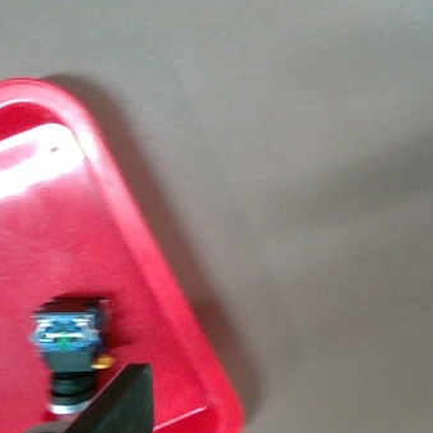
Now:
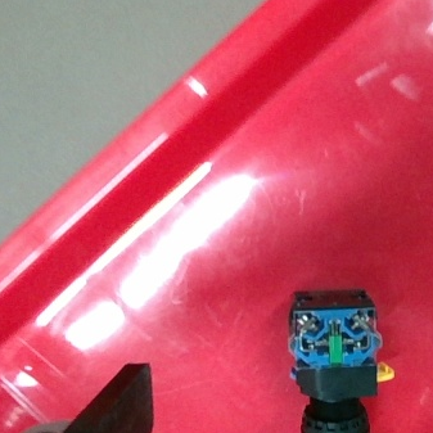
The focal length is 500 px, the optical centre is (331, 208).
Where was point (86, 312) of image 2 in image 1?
out of view
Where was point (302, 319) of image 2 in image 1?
out of view
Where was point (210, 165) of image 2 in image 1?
out of view
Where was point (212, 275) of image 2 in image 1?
out of view
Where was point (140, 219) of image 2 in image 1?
out of view
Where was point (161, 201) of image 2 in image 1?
out of view
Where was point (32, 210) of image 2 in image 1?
out of view
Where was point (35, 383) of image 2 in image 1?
out of view
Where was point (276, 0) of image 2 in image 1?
out of view
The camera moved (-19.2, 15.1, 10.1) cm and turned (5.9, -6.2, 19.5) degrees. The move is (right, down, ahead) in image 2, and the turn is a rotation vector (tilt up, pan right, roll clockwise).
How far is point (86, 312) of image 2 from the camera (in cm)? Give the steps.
In image 1: out of view, so can't triangulate
Depth: about 21.6 cm
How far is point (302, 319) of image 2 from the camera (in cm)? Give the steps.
In image 1: out of view, so can't triangulate
Depth: about 19.9 cm
